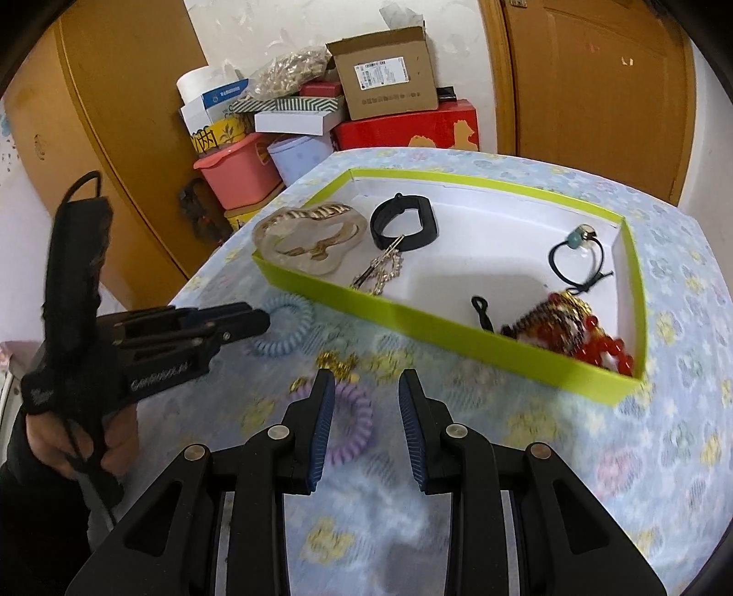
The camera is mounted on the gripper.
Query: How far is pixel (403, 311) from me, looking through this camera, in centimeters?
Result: 14.9 cm
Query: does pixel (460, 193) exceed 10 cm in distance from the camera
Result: yep
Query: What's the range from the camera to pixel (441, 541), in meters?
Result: 0.094 m
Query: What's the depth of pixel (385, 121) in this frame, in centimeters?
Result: 63.8 cm
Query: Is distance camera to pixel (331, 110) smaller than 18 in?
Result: nope
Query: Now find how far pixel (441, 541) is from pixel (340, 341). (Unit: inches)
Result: 5.3 in
